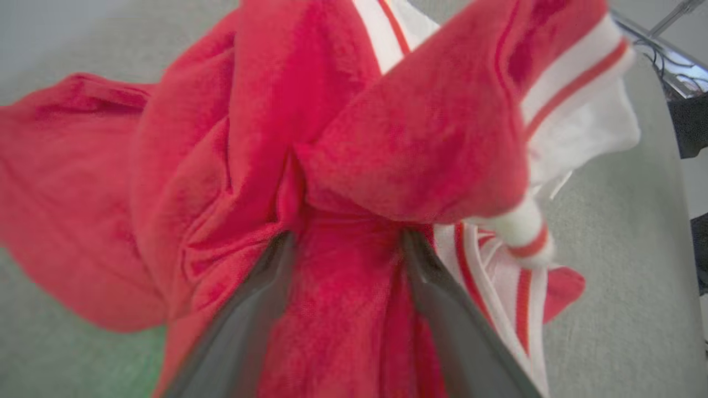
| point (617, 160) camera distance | 20.3cm |
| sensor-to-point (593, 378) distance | 12.5cm |
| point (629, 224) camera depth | 17.8cm |
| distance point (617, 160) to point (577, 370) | 17.3cm |
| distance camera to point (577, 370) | 12.4cm |
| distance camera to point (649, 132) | 23.5cm |
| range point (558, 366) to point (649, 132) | 25.7cm |
